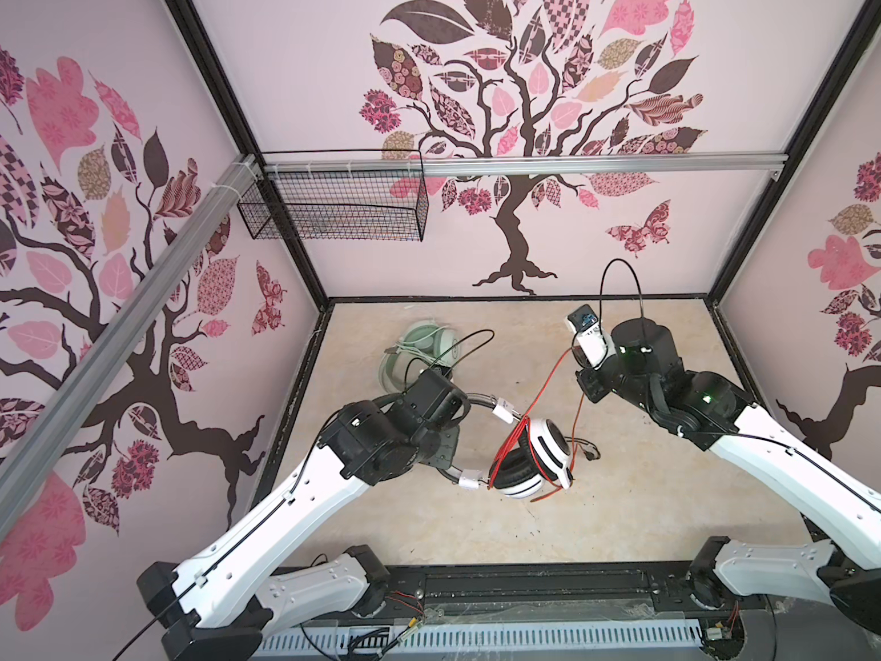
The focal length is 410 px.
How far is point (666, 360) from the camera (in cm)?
50.2
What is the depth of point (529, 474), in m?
0.64
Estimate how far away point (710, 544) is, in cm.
68.9
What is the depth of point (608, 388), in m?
0.60
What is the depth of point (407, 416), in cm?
50.2
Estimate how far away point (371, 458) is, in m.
0.43
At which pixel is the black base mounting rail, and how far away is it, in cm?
(462, 593), 76.9 cm
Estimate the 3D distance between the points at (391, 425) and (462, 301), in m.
0.80
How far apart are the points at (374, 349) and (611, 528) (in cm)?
72.5
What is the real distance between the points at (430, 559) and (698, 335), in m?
0.89
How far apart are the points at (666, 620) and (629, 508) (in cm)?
19.3
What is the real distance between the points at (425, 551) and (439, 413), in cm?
44.0
